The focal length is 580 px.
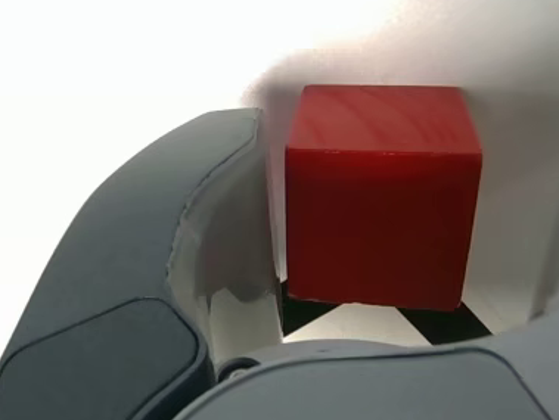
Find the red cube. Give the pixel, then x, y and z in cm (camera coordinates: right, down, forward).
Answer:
[385, 192], at (2.1, -0.4, 11.4)

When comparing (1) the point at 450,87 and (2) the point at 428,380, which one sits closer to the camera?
(2) the point at 428,380

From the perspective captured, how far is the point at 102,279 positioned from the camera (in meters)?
0.080

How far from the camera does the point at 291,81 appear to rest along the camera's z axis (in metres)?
0.150

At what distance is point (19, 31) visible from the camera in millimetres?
152

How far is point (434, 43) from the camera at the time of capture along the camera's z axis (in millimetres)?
139

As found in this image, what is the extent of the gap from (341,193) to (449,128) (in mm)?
26

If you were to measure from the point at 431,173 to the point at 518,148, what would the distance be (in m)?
0.054

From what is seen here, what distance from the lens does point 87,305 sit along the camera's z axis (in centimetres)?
7.7

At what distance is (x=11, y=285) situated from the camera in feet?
0.678

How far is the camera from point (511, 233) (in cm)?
16.8

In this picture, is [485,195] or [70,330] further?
[485,195]

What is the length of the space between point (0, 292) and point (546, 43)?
0.638 ft

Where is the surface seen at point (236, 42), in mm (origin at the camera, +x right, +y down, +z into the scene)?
(-11, -43, 146)

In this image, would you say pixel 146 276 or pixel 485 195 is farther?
pixel 485 195

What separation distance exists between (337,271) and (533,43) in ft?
0.238

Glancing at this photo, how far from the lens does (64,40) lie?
5.97 inches

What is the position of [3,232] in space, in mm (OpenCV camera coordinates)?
(-94, 7, 193)
